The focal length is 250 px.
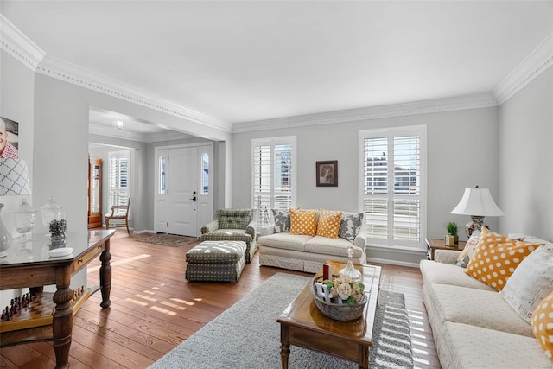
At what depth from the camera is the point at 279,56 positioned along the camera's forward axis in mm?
2598

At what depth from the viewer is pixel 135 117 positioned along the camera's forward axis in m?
3.57

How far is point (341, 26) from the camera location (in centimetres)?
208

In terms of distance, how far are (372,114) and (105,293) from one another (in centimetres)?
453

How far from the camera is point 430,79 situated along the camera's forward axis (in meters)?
3.15

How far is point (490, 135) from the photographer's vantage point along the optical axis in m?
3.71

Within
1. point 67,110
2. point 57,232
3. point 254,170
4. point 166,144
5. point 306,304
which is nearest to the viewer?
point 306,304

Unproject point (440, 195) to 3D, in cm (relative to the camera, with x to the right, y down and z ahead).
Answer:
(257, 18, 396)

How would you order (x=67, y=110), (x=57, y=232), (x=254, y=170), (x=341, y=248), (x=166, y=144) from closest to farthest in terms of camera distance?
(x=57, y=232), (x=67, y=110), (x=341, y=248), (x=254, y=170), (x=166, y=144)

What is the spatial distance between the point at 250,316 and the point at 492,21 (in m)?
3.34

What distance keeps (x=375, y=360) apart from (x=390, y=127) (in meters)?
3.50

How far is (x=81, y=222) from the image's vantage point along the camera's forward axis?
2980 millimetres

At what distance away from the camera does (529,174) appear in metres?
2.82

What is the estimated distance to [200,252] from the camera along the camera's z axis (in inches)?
135

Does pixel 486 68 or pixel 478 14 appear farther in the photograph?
pixel 486 68

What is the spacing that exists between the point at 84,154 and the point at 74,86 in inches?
30.4

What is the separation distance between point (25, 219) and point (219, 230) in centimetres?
295

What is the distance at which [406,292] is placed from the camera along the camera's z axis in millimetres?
3127

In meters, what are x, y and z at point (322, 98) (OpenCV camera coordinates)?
(0.71, -1.33, 3.87)

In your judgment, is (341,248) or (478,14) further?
(341,248)

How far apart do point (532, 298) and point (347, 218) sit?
2504 mm

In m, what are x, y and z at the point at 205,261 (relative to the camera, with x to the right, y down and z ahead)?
(-0.96, 1.04, 3.40)

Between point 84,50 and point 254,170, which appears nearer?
point 84,50
